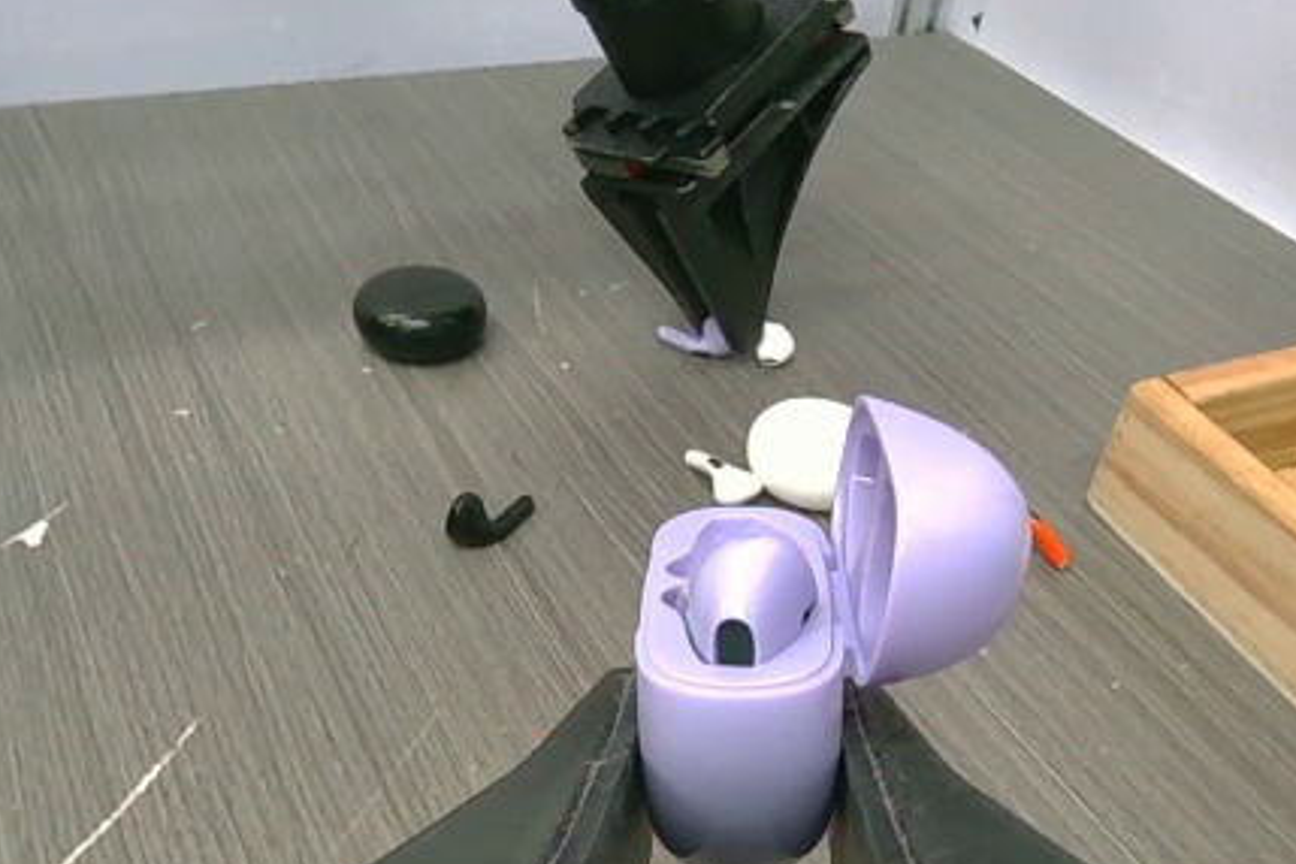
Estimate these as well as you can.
Should a rope on the black disc be pulled leftwards to centre it in the frame? no
Which way does the black disc travel if it's shoved outward, away from the photo's middle, left or right? left
